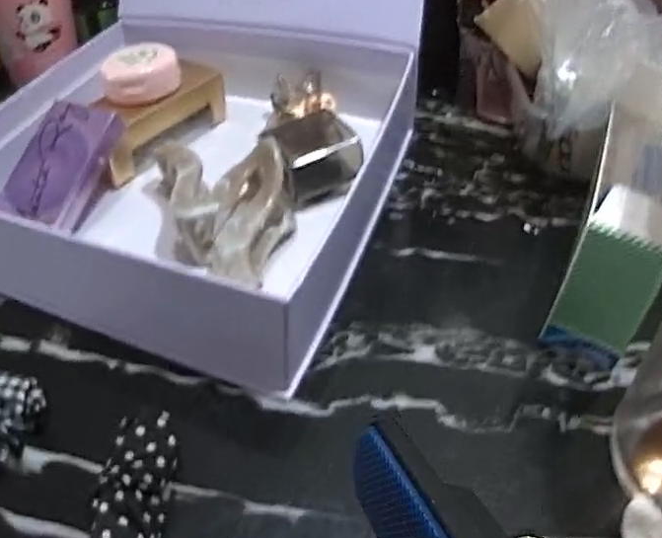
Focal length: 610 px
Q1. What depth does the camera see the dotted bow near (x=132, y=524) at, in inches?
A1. Roughly 7.3in.

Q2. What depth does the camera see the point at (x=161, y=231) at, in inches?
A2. Roughly 12.6in.

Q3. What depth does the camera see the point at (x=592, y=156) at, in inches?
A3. Roughly 13.1in.

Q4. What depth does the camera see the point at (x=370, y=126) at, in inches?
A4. Roughly 15.7in.

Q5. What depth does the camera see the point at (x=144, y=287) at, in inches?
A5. Roughly 9.3in.

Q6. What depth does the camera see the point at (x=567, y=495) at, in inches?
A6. Roughly 8.8in.

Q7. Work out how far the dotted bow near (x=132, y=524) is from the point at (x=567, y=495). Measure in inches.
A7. Roughly 6.6in.

